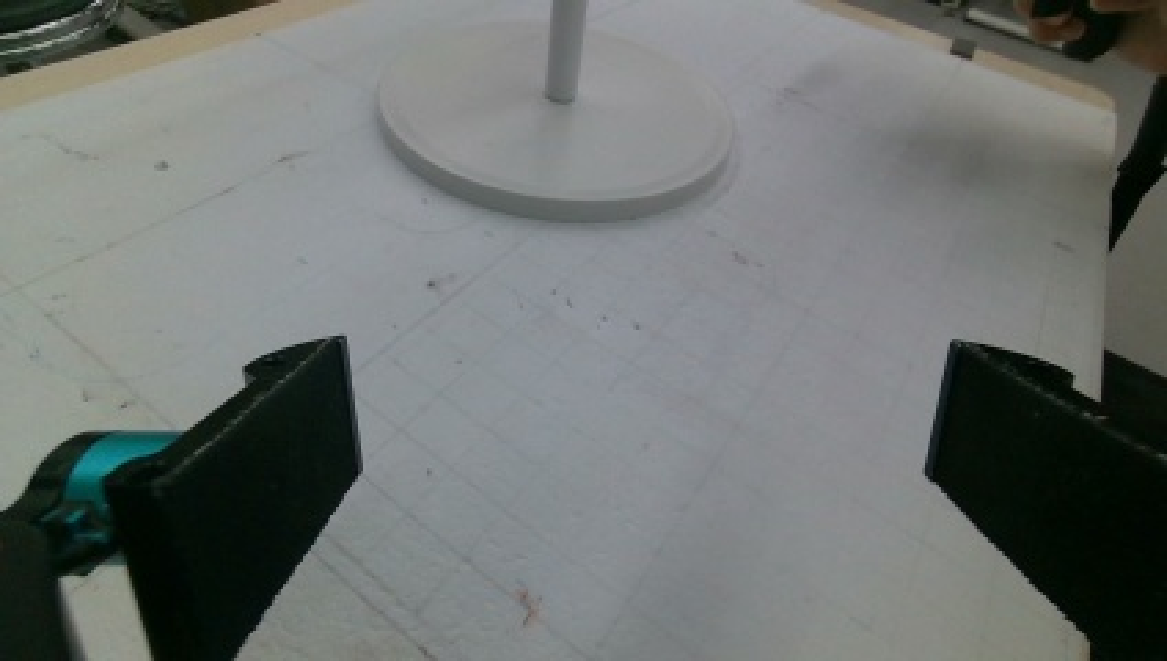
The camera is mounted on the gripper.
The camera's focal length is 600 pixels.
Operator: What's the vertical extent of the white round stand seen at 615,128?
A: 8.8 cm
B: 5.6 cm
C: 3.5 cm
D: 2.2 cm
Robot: D
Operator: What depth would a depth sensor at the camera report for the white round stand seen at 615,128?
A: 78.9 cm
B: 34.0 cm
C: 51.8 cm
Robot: B
